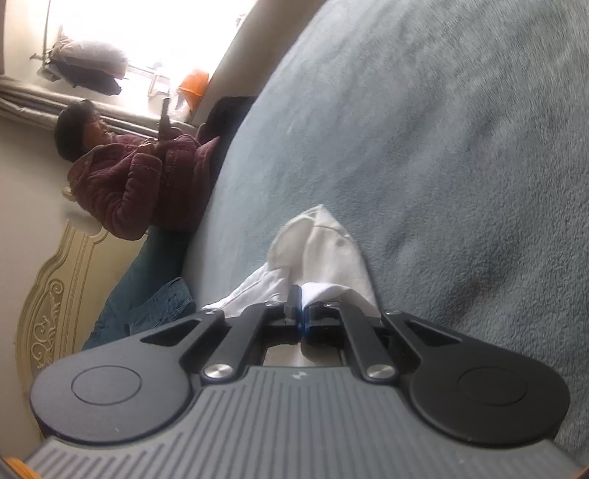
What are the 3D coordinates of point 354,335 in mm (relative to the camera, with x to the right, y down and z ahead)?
(16, 31, 76)

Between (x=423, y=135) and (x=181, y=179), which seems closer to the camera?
(x=423, y=135)

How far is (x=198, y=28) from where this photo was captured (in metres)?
1.553

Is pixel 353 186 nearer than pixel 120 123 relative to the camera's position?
Yes

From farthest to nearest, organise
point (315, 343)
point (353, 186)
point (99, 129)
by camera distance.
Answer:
1. point (99, 129)
2. point (353, 186)
3. point (315, 343)

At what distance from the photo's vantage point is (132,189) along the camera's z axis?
75.9cm

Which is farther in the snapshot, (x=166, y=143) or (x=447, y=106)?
(x=166, y=143)

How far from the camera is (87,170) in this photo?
66.7 centimetres

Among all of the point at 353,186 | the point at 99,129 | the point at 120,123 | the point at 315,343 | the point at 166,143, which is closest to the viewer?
the point at 315,343

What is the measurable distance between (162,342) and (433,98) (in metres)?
0.203

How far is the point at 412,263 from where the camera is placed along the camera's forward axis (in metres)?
0.147

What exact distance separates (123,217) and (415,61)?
875 mm

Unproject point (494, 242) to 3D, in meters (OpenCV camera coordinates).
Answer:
(0.091, 0.005, 0.106)

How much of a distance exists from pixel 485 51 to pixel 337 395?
0.204 meters

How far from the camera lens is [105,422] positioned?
33 millimetres

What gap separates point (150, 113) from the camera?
1619mm

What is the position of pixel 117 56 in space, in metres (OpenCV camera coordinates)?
(-1.352, -1.302, 1.387)

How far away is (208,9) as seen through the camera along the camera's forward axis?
142.4 cm

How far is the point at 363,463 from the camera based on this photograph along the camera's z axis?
0.107 feet

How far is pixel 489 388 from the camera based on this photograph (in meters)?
0.044

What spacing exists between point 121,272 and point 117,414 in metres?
1.565

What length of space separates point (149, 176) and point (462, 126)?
89.4 cm

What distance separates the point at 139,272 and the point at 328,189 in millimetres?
1098
